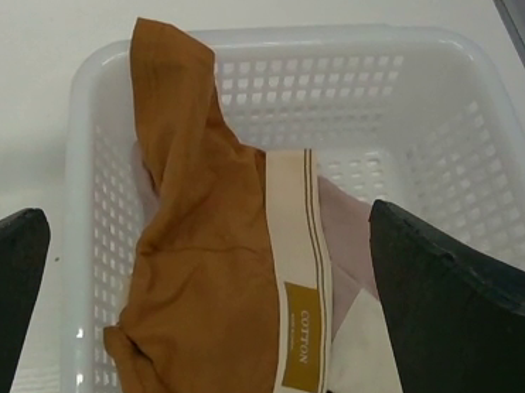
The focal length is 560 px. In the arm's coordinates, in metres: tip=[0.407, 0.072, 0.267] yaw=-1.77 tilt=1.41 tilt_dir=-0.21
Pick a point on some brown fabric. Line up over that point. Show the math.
Brown fabric: pixel (190, 347)
Going straight down, the gripper lands at: (199, 338)
Offset right in the picture ≈ -0.003 m
Offset up in the picture ≈ -0.004 m
Picture right, in the arm's axes = (cos(yaw), sin(yaw)) = (cos(-1.77), sin(-1.77)) = (-0.198, -0.980)
Picture up, in the arm's axes = (-sin(yaw), cos(yaw)) = (0.980, -0.198)
Move = offset right * picture right + offset up * picture up = -0.003 * (-0.198, -0.980) + (-0.004) * (0.980, -0.198) = (-0.003, 0.004) m
Target = tip + move = (0.407, 0.072) + (-0.003, 0.004) = (0.404, 0.076) m
Length of the move = sqrt((-0.003)^2 + 0.004^2) = 0.005 m
Lined up already (within 0.02 m)? 0.005 < 0.02, so yes
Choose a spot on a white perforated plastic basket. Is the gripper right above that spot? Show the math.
White perforated plastic basket: pixel (404, 110)
Going straight down, the gripper lands at: (199, 338)
Offset right in the picture ≈ 0.143 m
Offset up in the picture ≈ 0.167 m
Picture right, in the arm's axes = (cos(yaw), sin(yaw)) = (cos(-1.77), sin(-1.77)) = (-0.198, -0.980)
Picture up, in the arm's axes = (-sin(yaw), cos(yaw)) = (0.980, -0.198)
Move = offset right * picture right + offset up * picture up = 0.143 * (-0.198, -0.980) + 0.167 * (0.980, -0.198) = (0.135, -0.173) m
Target = tip + move = (0.407, 0.072) + (0.135, -0.173) = (0.542, -0.101) m
Length of the move = sqrt(0.135^2 + (-0.173)^2) = 0.219 m
Lined up (within 0.02 m)? 0.219 >= 0.02, so no
